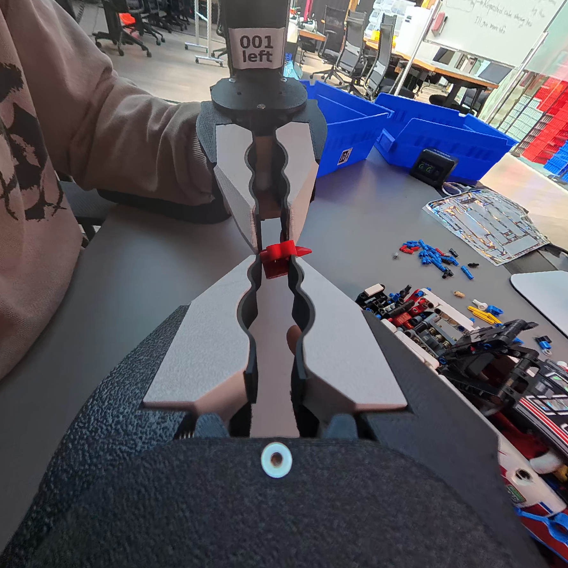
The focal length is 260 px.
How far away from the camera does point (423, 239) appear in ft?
1.385

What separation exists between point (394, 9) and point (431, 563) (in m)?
6.130

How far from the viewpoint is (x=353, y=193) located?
48.5 centimetres

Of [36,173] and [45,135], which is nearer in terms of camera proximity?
[36,173]

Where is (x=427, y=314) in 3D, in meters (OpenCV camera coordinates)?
(0.147, 0.031, 0.270)

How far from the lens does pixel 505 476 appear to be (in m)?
0.170

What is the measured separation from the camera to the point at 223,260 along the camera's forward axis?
297 mm

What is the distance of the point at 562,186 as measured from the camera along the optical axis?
3.450 m

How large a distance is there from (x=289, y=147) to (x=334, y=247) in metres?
0.205

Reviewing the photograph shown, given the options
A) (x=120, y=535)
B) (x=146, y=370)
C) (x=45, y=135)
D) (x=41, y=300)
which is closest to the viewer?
(x=120, y=535)

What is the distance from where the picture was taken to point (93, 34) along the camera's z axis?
3298mm

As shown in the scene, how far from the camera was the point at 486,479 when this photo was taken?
52 millimetres

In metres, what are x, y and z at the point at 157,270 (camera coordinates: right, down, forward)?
(-0.133, -0.015, 0.267)

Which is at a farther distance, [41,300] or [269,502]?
[41,300]

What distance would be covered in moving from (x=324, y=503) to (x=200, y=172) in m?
0.307

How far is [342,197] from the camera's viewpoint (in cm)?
46.1

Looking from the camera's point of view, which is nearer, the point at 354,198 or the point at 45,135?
the point at 45,135

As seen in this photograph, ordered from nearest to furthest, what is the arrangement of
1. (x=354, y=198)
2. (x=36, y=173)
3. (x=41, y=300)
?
1. (x=41, y=300)
2. (x=36, y=173)
3. (x=354, y=198)

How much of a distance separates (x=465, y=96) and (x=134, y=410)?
4588 millimetres

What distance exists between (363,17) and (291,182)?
4.833 meters

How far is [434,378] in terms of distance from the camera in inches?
2.79

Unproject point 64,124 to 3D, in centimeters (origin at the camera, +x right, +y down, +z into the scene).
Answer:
(-23.2, -17.0, 26.4)

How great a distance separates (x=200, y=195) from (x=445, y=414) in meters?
0.318
